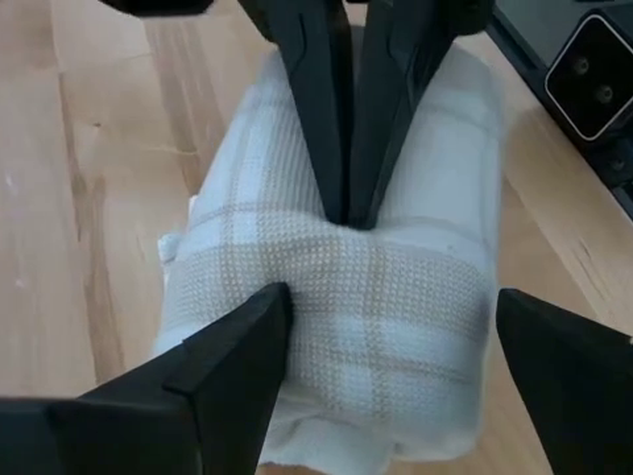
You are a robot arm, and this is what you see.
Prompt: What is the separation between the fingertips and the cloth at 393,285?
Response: 1.1 cm

